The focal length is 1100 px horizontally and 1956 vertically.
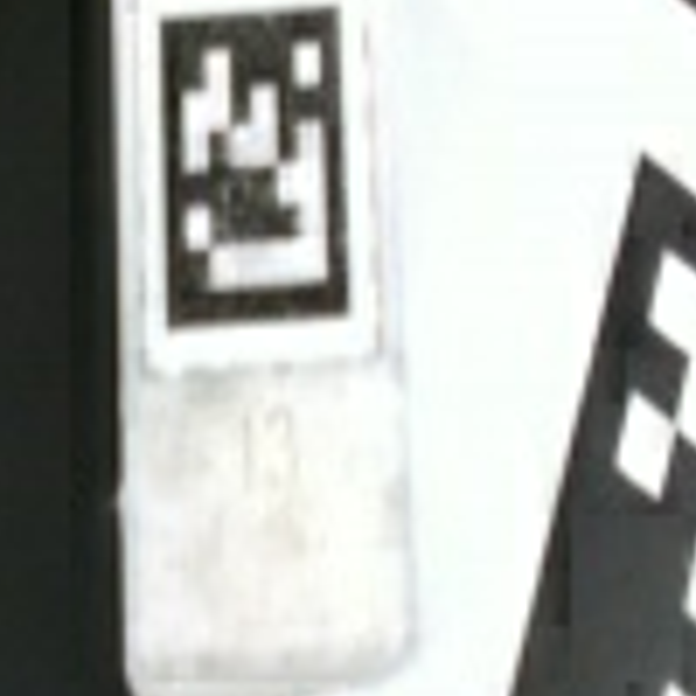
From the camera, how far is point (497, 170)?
0.511 feet

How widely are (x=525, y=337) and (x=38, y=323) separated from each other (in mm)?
66

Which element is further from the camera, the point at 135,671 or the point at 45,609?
the point at 45,609

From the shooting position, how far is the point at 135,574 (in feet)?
0.364

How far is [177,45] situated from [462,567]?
5.6 cm

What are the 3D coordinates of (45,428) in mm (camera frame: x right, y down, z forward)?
(-40, 6, 142)

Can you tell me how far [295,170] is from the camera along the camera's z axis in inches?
4.69

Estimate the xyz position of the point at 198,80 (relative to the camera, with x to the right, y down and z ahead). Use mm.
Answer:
(-16, -16, 119)

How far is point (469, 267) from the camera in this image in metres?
0.153

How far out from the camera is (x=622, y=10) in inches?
6.37

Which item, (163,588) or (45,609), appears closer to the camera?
(163,588)

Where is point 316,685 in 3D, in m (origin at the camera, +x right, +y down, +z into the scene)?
(-0.003, 0.020, 0.115)

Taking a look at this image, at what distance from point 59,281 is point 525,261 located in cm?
6.3

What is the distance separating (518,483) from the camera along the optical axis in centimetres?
15.0

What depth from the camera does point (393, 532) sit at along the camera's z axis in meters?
0.115

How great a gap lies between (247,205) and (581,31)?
0.204ft

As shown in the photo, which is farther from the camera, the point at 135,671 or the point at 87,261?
the point at 87,261

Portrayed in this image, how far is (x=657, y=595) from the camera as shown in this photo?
15.0 cm

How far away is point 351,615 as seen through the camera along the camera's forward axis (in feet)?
0.371

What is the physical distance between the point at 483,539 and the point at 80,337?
5.6 cm
